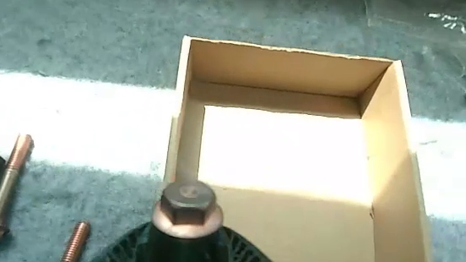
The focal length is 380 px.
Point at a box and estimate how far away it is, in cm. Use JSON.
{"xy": [295, 133], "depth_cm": 28.6}
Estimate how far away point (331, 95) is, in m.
0.30
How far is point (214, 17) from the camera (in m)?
0.33
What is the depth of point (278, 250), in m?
0.25
